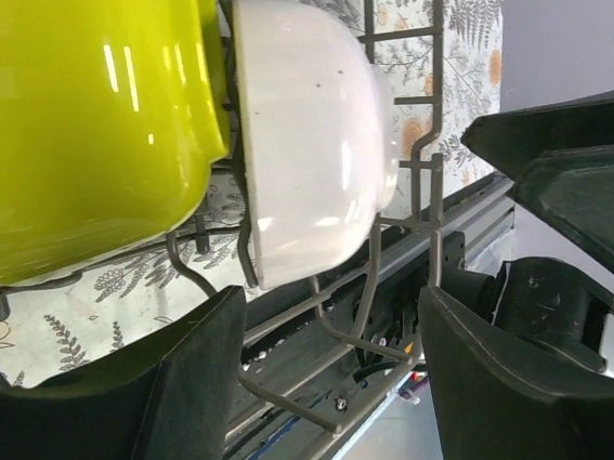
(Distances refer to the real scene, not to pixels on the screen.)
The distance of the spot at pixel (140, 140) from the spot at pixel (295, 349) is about 0.226 metres.
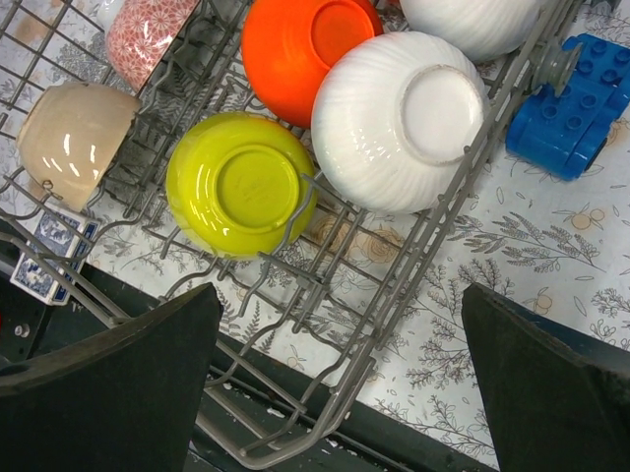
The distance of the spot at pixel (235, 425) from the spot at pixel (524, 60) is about 0.326 metres.
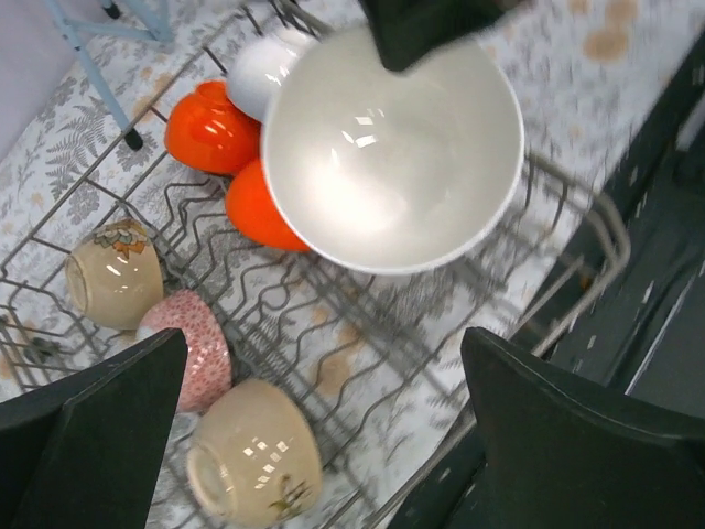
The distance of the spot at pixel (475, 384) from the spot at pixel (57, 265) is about 0.595 metres.
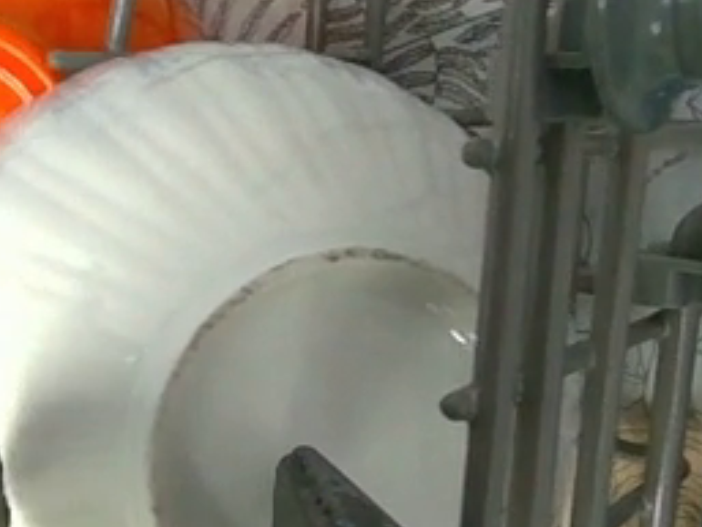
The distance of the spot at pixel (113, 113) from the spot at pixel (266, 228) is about 0.027 metres.
